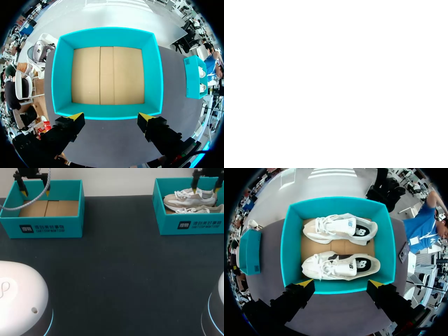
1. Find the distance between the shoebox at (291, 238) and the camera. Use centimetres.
22.1 cm
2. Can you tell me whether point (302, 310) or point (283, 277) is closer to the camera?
Point (283, 277)
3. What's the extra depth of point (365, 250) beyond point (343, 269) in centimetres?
11.0 cm
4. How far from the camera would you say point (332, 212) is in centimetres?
27.9 cm
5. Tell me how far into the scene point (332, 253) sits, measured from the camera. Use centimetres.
27.8 cm
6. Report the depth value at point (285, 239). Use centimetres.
18.6 cm
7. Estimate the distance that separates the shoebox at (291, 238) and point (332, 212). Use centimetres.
20.0 cm
